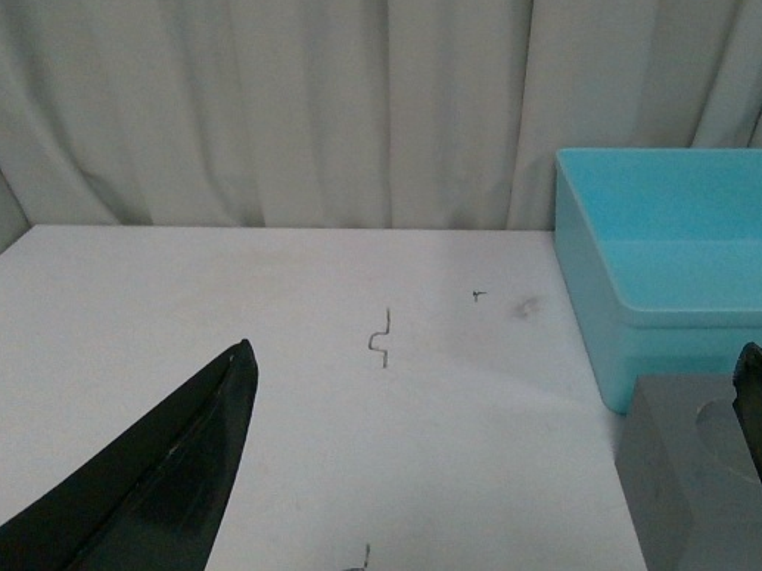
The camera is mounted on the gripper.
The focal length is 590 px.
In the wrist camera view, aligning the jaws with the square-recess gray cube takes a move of 4.5 inches to the right and 6.9 inches down.
